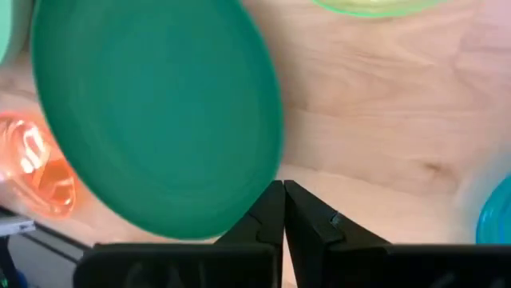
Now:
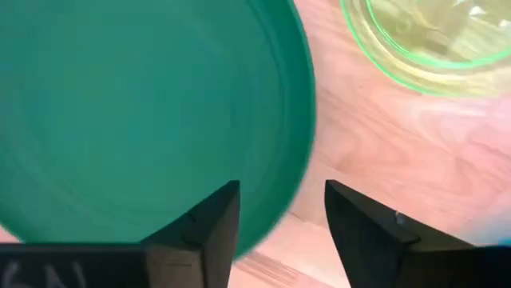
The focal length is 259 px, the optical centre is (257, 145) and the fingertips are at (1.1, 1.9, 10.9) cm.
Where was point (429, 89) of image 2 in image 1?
[395, 10]
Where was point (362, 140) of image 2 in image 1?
[346, 81]
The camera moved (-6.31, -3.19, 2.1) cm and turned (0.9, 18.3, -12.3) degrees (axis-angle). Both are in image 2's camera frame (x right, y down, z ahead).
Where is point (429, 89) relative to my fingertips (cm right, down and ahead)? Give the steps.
Match in image 1: (395, 10)
Lens distortion: small
Without the rotation = (395, 10) rotated by (-0.9, -18.3, 12.3) degrees = (323, 51)
Disparity in x = 323 - 429 = -106 px
Pixels from centre = 323 - 257 = 66 px
Depth = (focal length · move right - pixels from centre · move ahead) / disparity = (259 · (-6.31) - 66 · 2.1) / (-106) = (-1634.29 - 138.6) / (-106) = -1772.89 / (-106) = 16.7 cm
Right of the camera ≈ 11.3 cm
Down from the camera ≈ -3.7 cm
From the fingertips = (right, down, depth) - fingertips = (11.3, -3.7, 16.7) - (1.1, 1.9, 10.9) = (10.2, -5.6, 5.8) cm
Is that point where the fingertips would close? no
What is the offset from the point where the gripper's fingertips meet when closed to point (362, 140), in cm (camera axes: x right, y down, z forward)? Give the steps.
Match in image 1: (346, 81)
Lens distortion: small
Without the rotation = (346, 81) rotated by (-0.9, -18.3, 12.3) degrees = (271, 100)
Disparity in x = 271 - 362 = -91 px
Pixels from centre = 271 - 257 = 14 px
Depth = (focal length · move right - pixels from centre · move ahead) / disparity = (259 · (-6.31) - 14 · 2.1) / (-91) = (-1634.29 - 29.4) / (-91) = -1663.69 / (-91) = 18.3 cm
Right of the camera = (x - centre x) · depth / focal length = (362 - 257) · 18.3 / 259 = 7.4 cm
Down from the camera = (y - centre y) · depth / focal length = (140 - 145) · 18.3 / 259 = -0.4 cm
From the fingertips = (right, down, depth) - fingertips = (7.4, -0.4, 18.3) - (1.1, 1.9, 10.9) = (6.3, -2.3, 7.4) cm
Is that point where the fingertips would close? no
